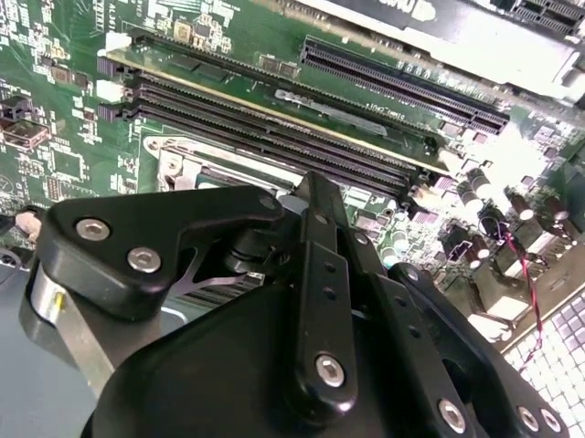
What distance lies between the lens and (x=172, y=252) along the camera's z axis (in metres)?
0.077

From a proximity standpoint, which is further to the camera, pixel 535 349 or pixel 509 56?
pixel 535 349

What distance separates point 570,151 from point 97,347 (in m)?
0.201

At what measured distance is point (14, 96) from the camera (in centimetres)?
17.5

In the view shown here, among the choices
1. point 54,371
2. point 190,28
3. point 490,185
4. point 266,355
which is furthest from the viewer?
point 54,371

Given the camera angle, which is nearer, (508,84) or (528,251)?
(508,84)

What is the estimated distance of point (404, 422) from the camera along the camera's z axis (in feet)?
0.220

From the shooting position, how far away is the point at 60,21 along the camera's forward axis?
0.502 ft

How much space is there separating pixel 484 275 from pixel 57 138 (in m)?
0.244

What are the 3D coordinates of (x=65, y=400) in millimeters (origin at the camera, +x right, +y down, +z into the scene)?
(-123, 100, 195)

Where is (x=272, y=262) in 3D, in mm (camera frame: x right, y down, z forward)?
(-6, 14, 110)

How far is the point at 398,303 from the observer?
93mm

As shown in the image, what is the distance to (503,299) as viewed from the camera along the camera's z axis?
0.609ft

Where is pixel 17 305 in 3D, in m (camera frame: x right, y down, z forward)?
(-0.171, 0.056, 0.224)

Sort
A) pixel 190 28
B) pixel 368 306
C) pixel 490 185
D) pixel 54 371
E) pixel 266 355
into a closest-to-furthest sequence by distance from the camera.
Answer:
pixel 266 355 < pixel 368 306 < pixel 190 28 < pixel 490 185 < pixel 54 371

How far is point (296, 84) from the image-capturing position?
159mm

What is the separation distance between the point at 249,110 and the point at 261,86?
20 millimetres

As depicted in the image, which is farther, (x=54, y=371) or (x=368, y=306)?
(x=54, y=371)

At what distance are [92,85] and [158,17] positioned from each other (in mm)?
48

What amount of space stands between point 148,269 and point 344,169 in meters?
0.125

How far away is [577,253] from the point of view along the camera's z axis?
17.2cm

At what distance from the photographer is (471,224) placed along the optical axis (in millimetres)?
195

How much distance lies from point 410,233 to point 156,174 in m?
0.143
